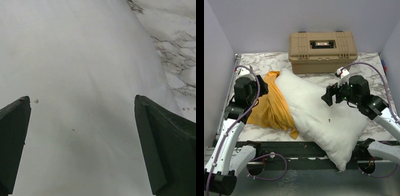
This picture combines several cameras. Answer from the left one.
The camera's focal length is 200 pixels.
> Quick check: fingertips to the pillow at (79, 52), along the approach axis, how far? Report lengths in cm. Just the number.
7.5
